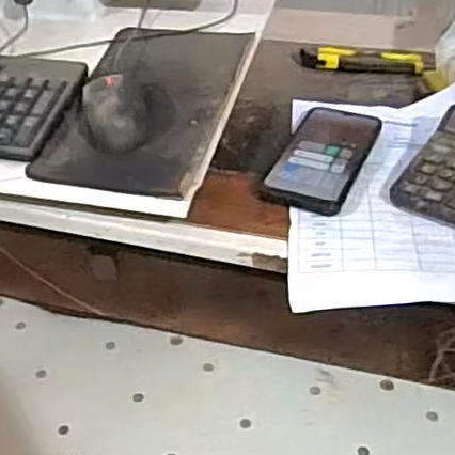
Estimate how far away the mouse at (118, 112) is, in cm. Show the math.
Endpoints: (114, 73), (114, 152)
Real size ≈ 7.4 cm
Size in the image = 152 − 73 = 79 px
Focal length ≈ 710 px
Depth = focal length × real size ÷ size in the image = 710 × 7.4 ÷ 79 = 66.5 cm
